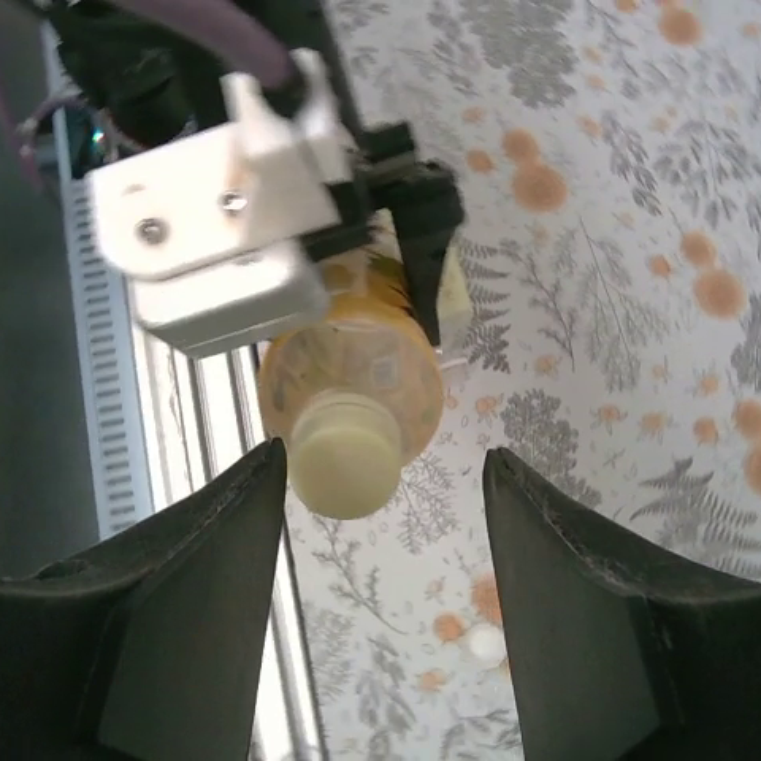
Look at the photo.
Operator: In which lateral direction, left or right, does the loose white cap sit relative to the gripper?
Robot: right
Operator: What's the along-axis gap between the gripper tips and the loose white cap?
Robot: about 0.062 m
